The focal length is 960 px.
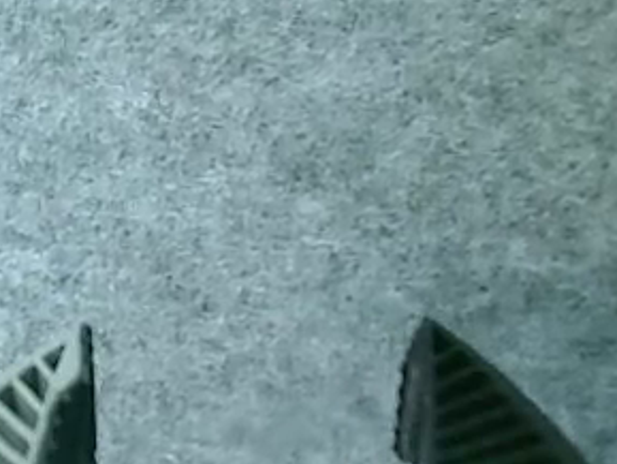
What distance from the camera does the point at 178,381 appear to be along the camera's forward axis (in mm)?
205

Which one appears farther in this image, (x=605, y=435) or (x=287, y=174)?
(x=287, y=174)

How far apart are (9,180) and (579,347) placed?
12.9 centimetres

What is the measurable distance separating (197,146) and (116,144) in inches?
0.79

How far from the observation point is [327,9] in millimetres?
210

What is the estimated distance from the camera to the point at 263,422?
7.84 inches

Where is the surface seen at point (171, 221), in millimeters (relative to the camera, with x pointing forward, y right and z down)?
(211, -30, -2)

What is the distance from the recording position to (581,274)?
189mm

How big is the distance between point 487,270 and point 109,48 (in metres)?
0.099

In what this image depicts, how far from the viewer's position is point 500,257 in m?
0.193

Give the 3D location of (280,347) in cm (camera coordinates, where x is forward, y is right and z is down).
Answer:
(20.1, -0.6, 2.4)

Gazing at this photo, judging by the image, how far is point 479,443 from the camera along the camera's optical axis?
4.21 inches

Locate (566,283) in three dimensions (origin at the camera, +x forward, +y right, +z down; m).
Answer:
(0.190, 0.048, 0.009)

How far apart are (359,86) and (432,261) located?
40mm

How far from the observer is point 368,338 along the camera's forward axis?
0.197 m

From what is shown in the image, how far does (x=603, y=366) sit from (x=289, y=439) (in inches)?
2.38

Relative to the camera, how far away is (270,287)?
20.3cm

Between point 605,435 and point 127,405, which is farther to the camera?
point 127,405

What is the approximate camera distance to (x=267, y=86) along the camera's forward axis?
0.690 feet

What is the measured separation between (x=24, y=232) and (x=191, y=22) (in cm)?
6.2
